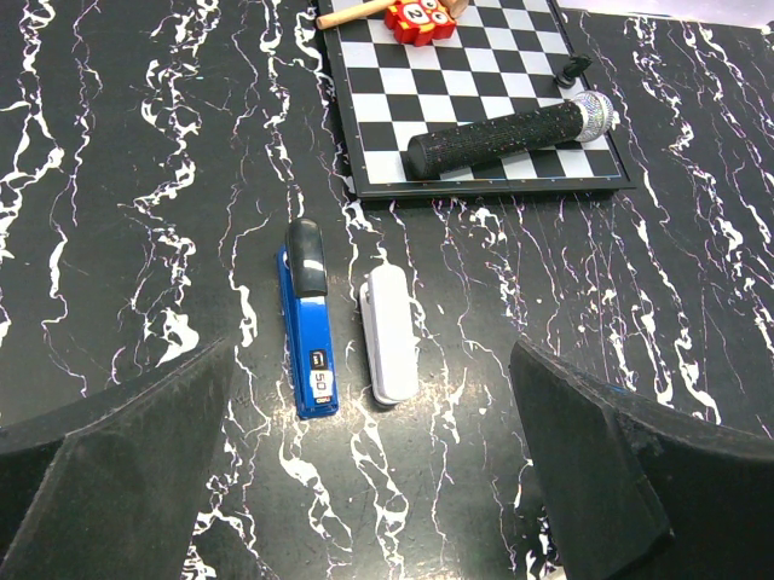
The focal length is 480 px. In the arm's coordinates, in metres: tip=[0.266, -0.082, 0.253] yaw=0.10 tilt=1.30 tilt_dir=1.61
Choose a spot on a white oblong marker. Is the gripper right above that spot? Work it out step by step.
White oblong marker: at (390, 332)
Going straight down, the gripper lands at: (301, 440)
Error right in the image ~ 0.058 m
Error up in the image ~ 0.076 m
Image right, in the arm's axes = (cos(yaw), sin(yaw)) = (cos(0.10), sin(0.10)) = (0.995, 0.100)
Image up, in the arm's axes = (-sin(yaw), cos(yaw)) = (-0.100, 0.995)
Move = error right * image right + error up * image up = 0.058 * (0.995, 0.100) + 0.076 * (-0.100, 0.995) = (0.050, 0.081) m
Goal = tip + move = (0.266, -0.082) + (0.050, 0.081) = (0.316, -0.001) m
Distance to move = sqrt(0.050**2 + 0.081**2) = 0.095 m
Lined up (within 0.02 m)? 0.095 >= 0.02, so no
